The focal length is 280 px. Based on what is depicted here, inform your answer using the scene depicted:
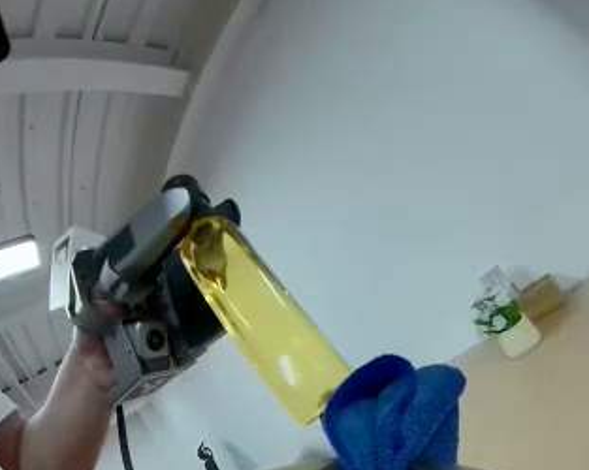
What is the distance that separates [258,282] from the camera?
174 millimetres

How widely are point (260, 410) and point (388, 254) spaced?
1.56 metres

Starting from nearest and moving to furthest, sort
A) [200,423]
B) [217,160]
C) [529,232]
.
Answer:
[529,232] → [217,160] → [200,423]

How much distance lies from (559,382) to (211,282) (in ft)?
1.81

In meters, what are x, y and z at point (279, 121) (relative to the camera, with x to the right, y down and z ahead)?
(-0.081, -0.519, 1.360)

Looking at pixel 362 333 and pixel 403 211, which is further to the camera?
pixel 362 333

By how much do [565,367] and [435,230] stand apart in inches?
25.18

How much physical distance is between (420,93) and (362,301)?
2.705ft

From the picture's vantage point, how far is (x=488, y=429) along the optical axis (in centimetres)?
34.5

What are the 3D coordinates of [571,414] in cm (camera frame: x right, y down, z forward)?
(38.2, 23.4, 21.8)

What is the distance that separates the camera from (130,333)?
0.696ft

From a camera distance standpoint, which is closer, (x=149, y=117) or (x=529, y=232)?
(x=529, y=232)

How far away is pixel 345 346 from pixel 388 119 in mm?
974

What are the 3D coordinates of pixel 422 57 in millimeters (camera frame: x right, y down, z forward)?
(390, -640, 899)

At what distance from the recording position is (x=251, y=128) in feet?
4.90

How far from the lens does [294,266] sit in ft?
4.56

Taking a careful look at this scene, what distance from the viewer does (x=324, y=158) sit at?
47.46 inches

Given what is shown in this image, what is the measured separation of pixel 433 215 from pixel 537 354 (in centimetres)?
57.9

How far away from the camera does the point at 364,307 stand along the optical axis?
3.739 ft

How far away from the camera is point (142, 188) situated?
2.16 m

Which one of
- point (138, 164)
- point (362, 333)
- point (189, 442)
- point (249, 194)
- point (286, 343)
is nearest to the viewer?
point (286, 343)

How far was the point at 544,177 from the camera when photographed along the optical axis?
2.164 feet

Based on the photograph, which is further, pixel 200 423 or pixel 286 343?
pixel 200 423
